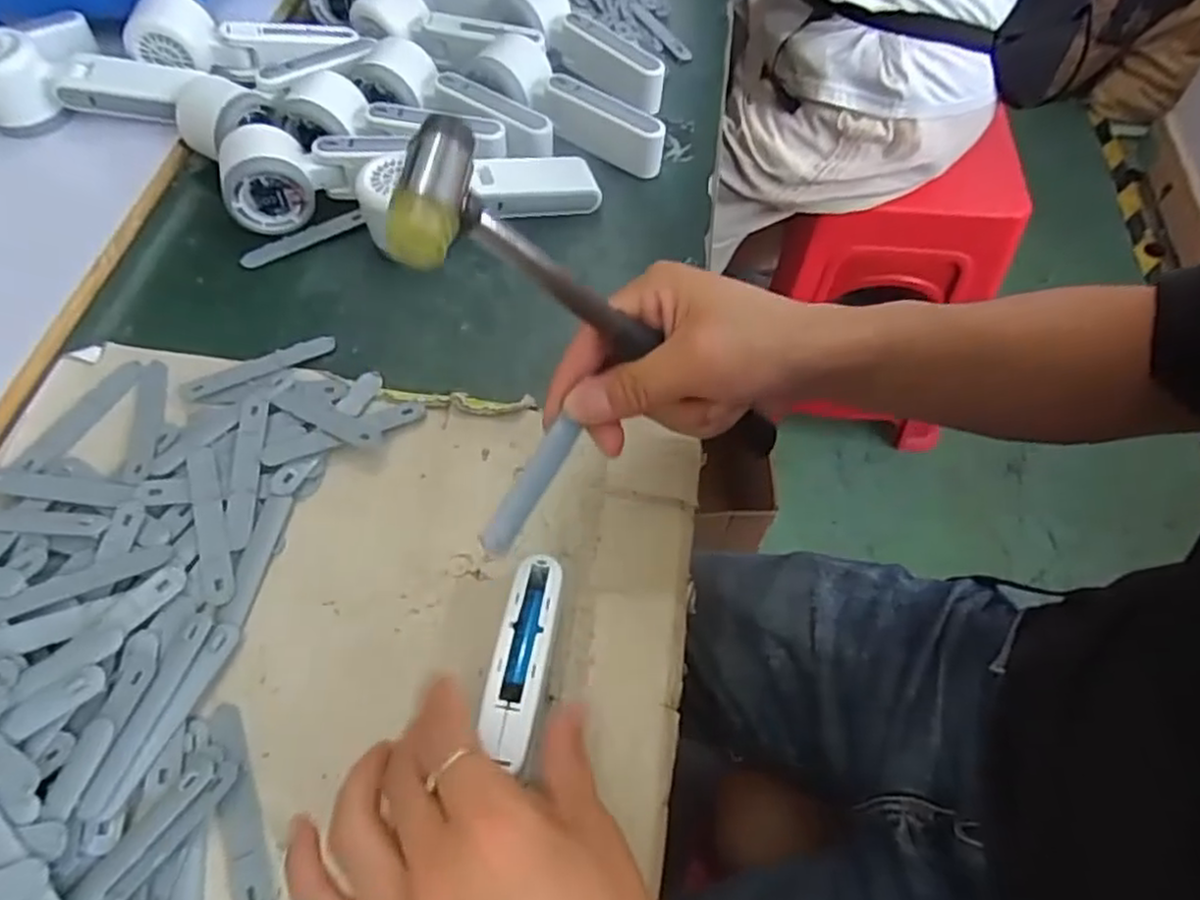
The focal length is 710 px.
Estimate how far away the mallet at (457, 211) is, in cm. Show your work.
Opposite edges: (424, 124), (766, 456)
Actual size ≈ 21.5 cm
Size in the image = sqrt((766 - 424)^2 + (456 - 124)^2) = 477 px
Depth = focal length * actual size / size in the image = 710 * 21.5 / 477 = 32.0 cm
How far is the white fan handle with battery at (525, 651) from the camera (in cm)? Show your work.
Opposite edges: (547, 556), (497, 763)
Actual size ≈ 9.9 cm
Size in the image = sqrt((547 - 497)^2 + (763 - 556)^2) = 213 px
Depth = focal length * actual size / size in the image = 710 * 9.9 / 213 = 33.0 cm
